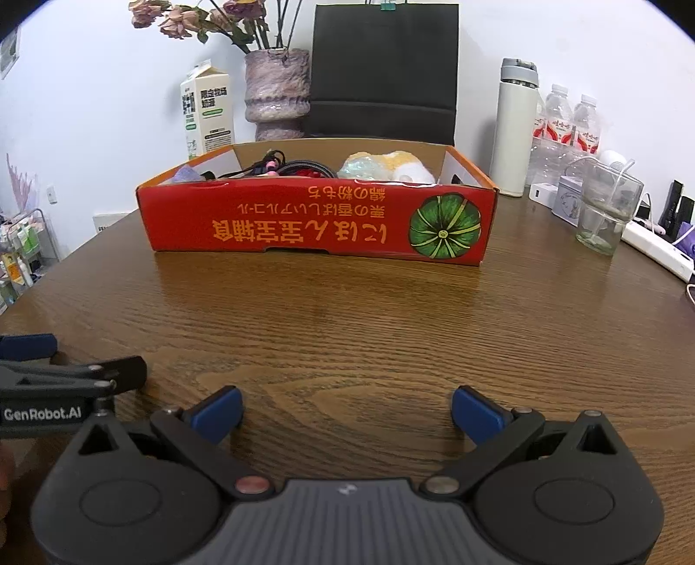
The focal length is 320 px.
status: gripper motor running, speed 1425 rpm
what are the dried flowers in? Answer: a pinkish vase
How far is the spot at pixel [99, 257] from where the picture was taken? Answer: 29.3 centimetres
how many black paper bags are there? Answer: just one
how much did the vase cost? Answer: can't tell from the photo
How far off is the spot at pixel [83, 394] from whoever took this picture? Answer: 8.5 centimetres
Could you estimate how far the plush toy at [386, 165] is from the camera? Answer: 35.3 centimetres
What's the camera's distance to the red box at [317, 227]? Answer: 25.2 centimetres
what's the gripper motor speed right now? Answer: 1425 rpm
